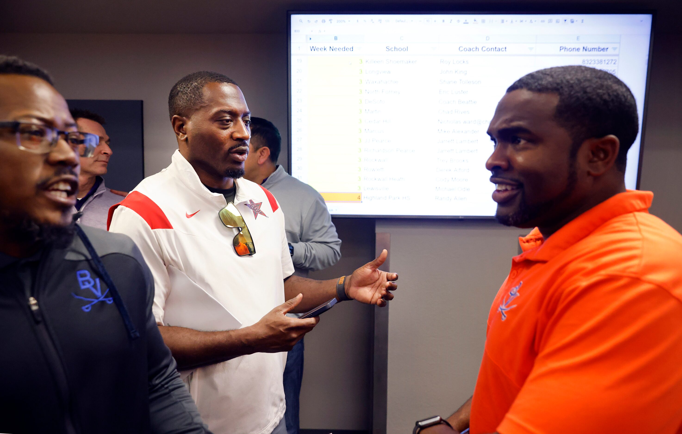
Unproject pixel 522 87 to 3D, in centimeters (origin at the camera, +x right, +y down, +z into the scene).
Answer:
(39, -28, 84)

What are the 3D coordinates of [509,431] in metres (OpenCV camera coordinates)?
(0.27, 0.35, 0.64)

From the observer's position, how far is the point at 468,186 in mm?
2221

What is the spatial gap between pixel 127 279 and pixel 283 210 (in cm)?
139

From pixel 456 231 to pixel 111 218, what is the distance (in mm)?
1744

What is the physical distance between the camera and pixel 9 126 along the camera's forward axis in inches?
23.7

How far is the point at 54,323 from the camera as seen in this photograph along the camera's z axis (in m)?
0.64

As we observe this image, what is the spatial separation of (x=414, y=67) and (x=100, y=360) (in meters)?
2.00

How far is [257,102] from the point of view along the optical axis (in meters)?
2.51

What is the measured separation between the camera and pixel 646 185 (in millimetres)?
2447

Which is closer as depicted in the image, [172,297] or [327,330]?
[172,297]

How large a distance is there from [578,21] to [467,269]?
1450 mm

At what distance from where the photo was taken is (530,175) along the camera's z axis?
32.4 inches

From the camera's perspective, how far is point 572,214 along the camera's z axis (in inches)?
32.8

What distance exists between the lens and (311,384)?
2.64 m

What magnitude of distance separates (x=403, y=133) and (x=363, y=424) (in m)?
1.90

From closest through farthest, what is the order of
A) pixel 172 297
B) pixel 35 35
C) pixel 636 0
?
pixel 172 297, pixel 636 0, pixel 35 35

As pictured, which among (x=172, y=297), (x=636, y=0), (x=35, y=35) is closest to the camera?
(x=172, y=297)

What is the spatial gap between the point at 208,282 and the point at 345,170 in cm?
131

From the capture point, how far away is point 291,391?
7.26ft

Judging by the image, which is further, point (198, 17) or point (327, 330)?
point (327, 330)

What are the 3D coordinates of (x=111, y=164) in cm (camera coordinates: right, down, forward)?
(-144, -33, 248)

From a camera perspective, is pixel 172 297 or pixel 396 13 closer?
pixel 172 297
